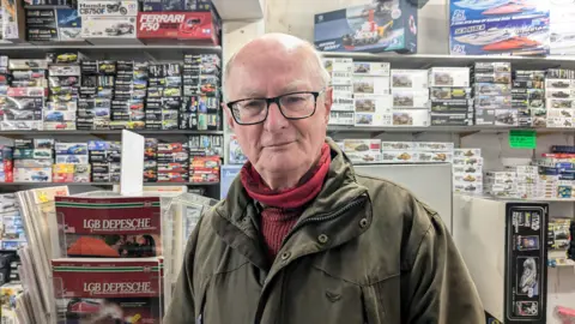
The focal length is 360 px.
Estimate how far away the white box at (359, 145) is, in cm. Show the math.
Opposite edges: (342, 145), (380, 145)
True size: about 29.9 cm
Size in pixels = 380 - 342 = 38 px
Distance from the camera = focal length * true size / size in pixels = 360 * 29.9 / 38 = 283.3 cm
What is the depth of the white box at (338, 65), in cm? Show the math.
Opposite edges: (324, 64), (353, 65)
True size: about 22.7 cm
Size in pixels = sqrt((353 - 324)^2 + (65 - 64)^2) = 29 px
Distance from the camera = focal length * true size / size in pixels = 360 * 22.7 / 29 = 281.8 cm
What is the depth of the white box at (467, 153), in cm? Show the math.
Opposite edges: (454, 152), (481, 152)
True size: about 22.0 cm
Size in pixels = 481 - 454 = 27 px
Distance from the camera = focal length * true size / size in pixels = 360 * 22.0 / 27 = 293.3 cm
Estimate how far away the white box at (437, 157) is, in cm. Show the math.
Opposite edges: (418, 156), (452, 157)
True size: about 27.2 cm
Size in pixels = sqrt((452 - 418)^2 + (157 - 156)^2) = 34 px
Distance from the camera = focal length * true size / size in pixels = 360 * 27.2 / 34 = 288.0 cm
